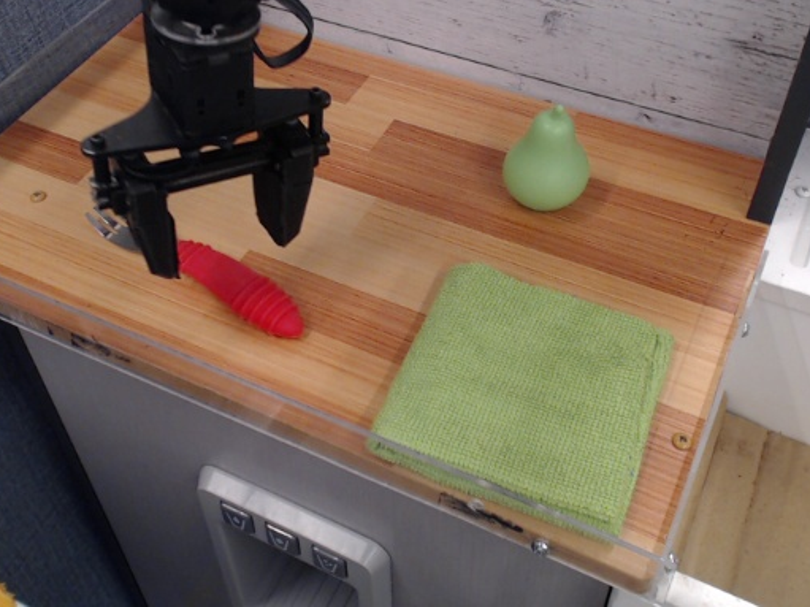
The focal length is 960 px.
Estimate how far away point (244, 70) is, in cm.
36.4
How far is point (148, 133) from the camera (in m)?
0.370
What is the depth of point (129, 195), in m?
0.369
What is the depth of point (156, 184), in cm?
37.5
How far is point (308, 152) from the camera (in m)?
0.399
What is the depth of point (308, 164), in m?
0.403
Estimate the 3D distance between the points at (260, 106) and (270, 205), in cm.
5.1
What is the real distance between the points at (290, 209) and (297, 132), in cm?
3.5
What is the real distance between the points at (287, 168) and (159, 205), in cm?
5.5
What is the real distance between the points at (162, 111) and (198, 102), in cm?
2.8
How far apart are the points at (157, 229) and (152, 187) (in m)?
0.020
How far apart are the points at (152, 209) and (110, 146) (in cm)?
3.1
